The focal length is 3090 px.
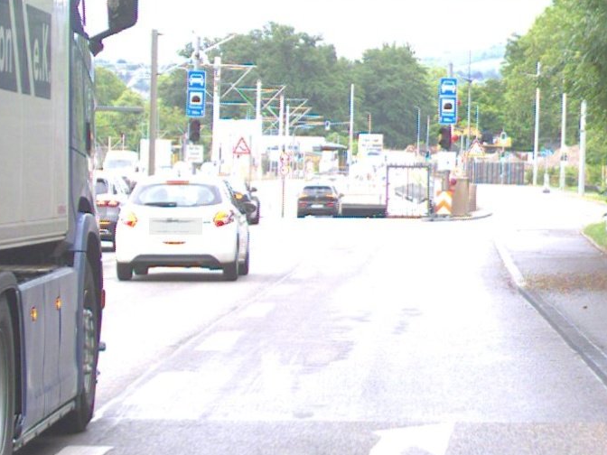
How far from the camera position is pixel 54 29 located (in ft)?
47.8

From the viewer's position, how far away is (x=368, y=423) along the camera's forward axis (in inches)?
722

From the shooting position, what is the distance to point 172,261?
1679 inches

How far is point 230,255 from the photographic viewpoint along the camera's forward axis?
41.9m

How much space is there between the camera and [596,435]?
17.8 m

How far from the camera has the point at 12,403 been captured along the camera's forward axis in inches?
544

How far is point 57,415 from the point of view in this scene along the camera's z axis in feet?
49.2

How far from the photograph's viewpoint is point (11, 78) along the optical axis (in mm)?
13203

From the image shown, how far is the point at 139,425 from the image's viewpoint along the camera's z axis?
18.2m
